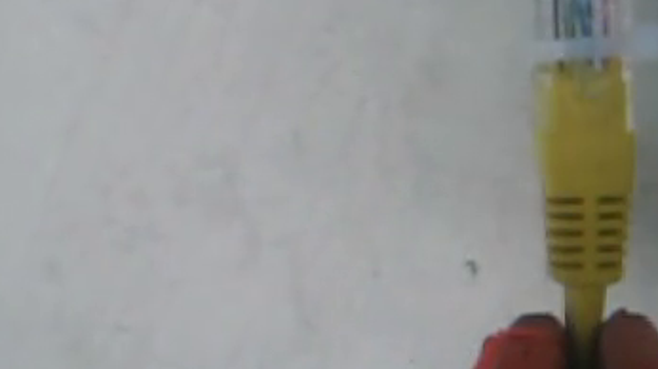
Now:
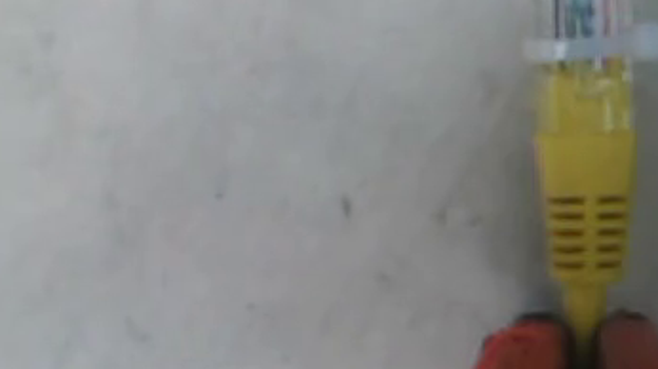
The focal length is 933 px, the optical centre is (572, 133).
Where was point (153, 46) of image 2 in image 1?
[298, 166]
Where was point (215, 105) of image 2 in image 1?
[352, 203]
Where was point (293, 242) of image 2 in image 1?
[430, 304]
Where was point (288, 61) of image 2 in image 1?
[402, 158]
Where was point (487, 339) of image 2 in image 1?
moved
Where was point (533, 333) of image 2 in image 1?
on the gripper
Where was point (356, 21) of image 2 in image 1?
[450, 116]
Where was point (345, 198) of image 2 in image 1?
[465, 261]
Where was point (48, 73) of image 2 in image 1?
[224, 201]
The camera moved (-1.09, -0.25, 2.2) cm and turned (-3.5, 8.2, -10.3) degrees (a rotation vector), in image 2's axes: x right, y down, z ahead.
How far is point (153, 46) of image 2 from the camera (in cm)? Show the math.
In image 1: (298, 166)
Lens distortion: small
Without the rotation = (298, 166) rotated by (3.5, -8.2, 10.3) degrees = (149, 45)
Parallax in x = 149 - 153 = -4 px, too small to triangulate
Depth ≈ 12.3 cm
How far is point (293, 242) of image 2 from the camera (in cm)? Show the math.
In image 1: (430, 304)
Lens distortion: small
Without the rotation = (430, 304) rotated by (3.5, -8.2, 10.3) degrees = (268, 210)
Parallax in y = 210 - 242 = -32 px
Pixels from centre = 210 - 133 = 77 px
Depth = (focal length · move down - pixels from centre · move ahead) / parallax = (933 · (-0.25) - 77 · 2.2) / (-32) = (-233.25 - 169.4) / (-32) = -402.65 / (-32) = 12.6 cm
